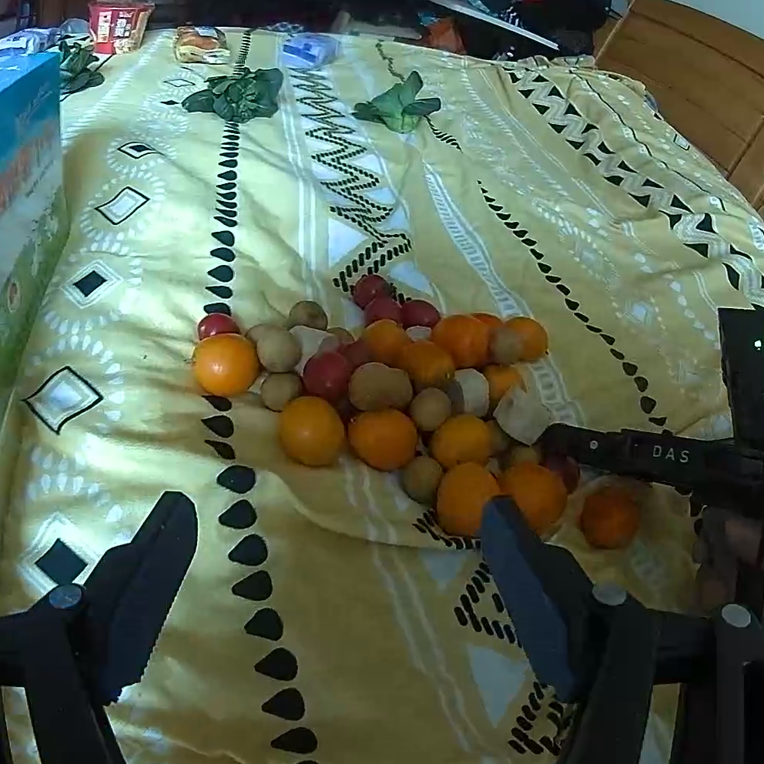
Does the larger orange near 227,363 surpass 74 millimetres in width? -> no
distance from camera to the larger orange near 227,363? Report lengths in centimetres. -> ~25.1 centimetres
